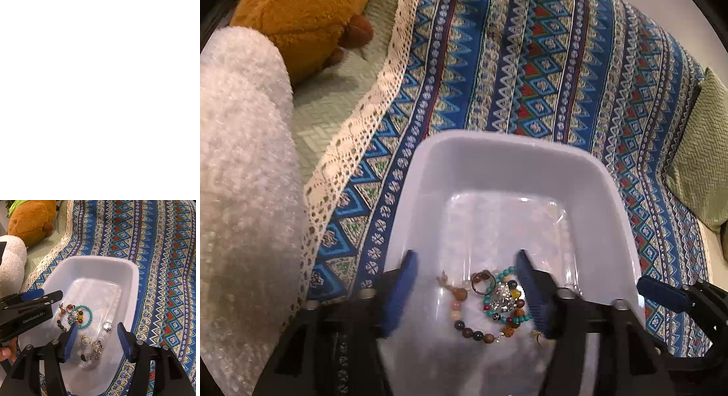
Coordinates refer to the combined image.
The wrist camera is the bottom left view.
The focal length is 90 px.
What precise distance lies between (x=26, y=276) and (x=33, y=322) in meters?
0.240

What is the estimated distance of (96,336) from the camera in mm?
192

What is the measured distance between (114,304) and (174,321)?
0.164 meters

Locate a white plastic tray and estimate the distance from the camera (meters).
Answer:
(133, 290), 0.156 meters

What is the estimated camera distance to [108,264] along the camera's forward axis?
220mm

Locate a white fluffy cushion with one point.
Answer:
(12, 263)

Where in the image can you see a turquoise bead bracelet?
(90,316)

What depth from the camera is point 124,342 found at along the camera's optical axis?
0.084 metres

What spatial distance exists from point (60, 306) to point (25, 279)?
0.153 meters

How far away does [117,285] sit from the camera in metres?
0.249

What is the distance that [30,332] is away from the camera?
0.541 feet

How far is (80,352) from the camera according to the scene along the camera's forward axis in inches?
6.96

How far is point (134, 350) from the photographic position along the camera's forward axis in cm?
6.7

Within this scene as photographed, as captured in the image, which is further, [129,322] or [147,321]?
[147,321]

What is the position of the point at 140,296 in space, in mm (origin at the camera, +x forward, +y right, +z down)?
(223, 109, -5)

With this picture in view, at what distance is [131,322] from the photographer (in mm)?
129

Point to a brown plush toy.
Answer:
[30,222]

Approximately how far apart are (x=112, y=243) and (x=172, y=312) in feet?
0.929

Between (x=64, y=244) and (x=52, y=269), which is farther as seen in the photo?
(x=64, y=244)

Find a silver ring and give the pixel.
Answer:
(107,326)

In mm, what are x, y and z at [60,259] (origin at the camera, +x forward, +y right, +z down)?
(291, -132, -138)

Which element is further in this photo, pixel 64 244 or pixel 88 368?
pixel 64 244

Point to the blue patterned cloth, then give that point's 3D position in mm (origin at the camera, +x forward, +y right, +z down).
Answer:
(165, 275), at (236, 216, -73)
